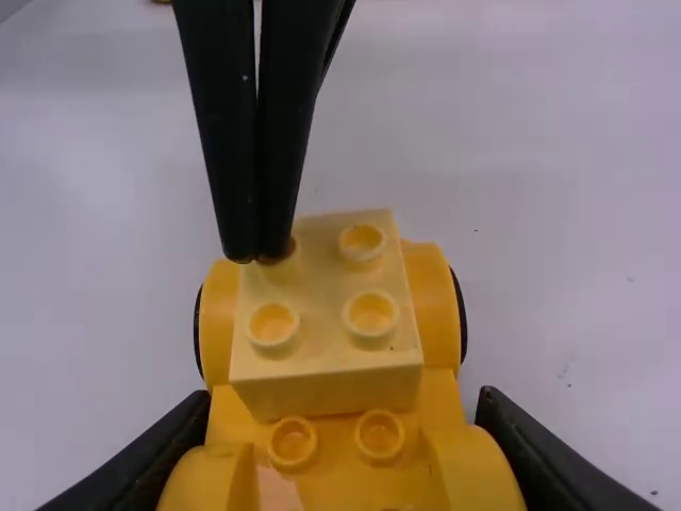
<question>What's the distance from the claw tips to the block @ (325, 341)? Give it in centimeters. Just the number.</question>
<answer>3.1</answer>
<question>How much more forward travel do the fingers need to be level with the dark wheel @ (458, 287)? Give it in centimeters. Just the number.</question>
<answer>1.5</answer>
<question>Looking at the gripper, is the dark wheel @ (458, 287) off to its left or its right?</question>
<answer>right</answer>
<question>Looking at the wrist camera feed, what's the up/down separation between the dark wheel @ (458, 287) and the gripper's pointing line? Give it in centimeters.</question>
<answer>2.4 up</answer>
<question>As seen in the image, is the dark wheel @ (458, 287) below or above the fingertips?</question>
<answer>above</answer>
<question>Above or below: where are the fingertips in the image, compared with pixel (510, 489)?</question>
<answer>above</answer>
